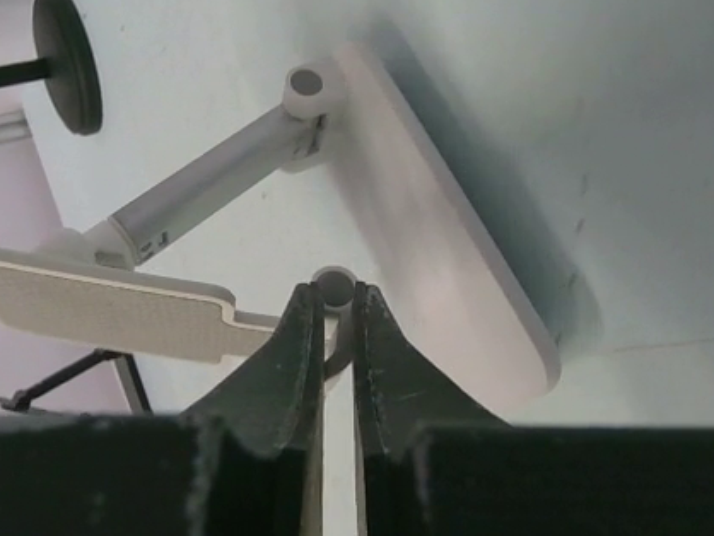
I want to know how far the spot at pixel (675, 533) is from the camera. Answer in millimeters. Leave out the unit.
32
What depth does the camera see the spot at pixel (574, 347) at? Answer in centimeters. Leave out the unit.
17.5
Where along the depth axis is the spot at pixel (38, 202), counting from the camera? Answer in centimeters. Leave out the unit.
83.3
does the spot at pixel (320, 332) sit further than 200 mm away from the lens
no
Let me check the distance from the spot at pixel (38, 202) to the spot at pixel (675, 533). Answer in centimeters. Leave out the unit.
90.9
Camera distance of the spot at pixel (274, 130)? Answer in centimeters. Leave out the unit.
19.6
